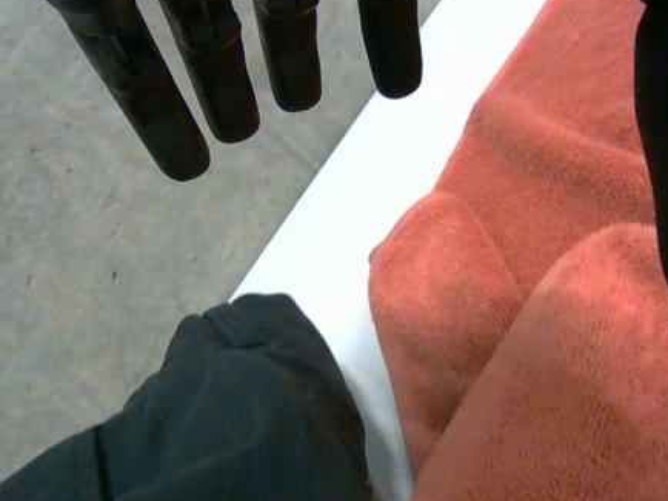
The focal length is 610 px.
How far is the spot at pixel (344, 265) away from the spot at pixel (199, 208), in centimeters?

17.4 cm.

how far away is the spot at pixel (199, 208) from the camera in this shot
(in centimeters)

59.5 cm.

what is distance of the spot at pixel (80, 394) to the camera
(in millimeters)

554 mm.

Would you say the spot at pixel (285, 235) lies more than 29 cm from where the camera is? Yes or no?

Yes.

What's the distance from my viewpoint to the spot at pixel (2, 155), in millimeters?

520 mm.

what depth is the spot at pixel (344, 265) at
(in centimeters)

50.0 cm.

